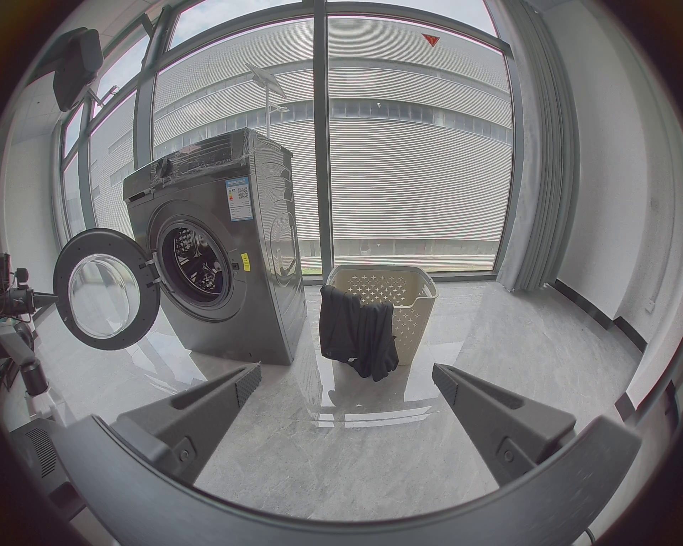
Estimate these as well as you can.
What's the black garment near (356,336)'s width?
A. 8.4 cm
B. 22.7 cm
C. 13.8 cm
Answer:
B
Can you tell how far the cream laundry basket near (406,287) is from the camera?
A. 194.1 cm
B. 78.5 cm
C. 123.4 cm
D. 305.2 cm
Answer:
B
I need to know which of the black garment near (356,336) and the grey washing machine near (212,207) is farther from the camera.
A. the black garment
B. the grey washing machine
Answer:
A
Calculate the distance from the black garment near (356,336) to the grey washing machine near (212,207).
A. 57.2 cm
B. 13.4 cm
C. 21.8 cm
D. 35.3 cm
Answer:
A
